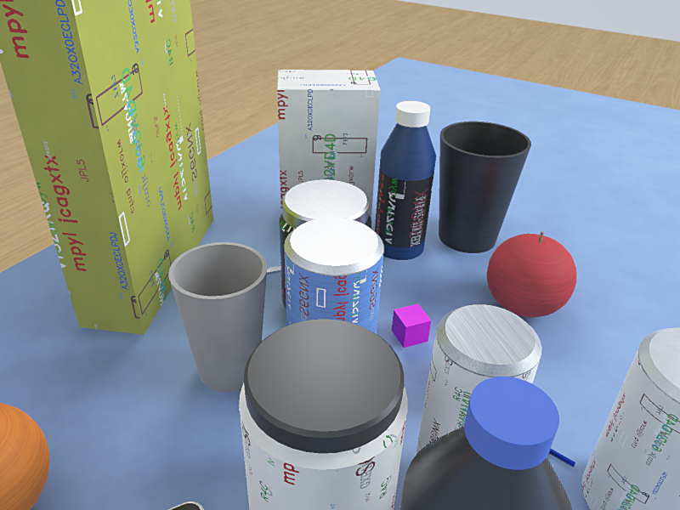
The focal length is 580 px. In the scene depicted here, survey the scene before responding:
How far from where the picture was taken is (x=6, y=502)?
0.31m

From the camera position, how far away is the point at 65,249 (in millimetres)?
439

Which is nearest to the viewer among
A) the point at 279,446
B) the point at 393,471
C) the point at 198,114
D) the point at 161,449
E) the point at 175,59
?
the point at 279,446

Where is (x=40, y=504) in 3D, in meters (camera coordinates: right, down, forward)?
(-0.183, 0.152, 0.355)

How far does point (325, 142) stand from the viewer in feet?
1.84

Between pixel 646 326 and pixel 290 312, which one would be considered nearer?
pixel 290 312

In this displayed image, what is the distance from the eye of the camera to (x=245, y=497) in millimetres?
363

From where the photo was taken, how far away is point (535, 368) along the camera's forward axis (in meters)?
0.28

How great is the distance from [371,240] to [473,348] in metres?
0.12

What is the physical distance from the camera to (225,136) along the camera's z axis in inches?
97.00

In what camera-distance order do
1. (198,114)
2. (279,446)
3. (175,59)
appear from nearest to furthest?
(279,446), (175,59), (198,114)

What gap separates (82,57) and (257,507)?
11.08 inches

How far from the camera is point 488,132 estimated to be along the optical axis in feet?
1.94

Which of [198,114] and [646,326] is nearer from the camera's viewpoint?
[646,326]

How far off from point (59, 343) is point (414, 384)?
28.6 centimetres

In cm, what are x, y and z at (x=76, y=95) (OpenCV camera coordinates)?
(-16.6, -10.0, 36.7)

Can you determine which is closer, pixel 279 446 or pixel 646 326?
pixel 279 446

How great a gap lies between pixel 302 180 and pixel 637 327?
0.34m

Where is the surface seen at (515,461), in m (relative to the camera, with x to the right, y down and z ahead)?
(0.058, 0.068, 0.192)

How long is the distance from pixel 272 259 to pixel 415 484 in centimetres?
37.0

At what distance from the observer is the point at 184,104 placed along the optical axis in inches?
20.37

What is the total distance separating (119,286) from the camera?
453 millimetres

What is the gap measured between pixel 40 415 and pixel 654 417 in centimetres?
38.9
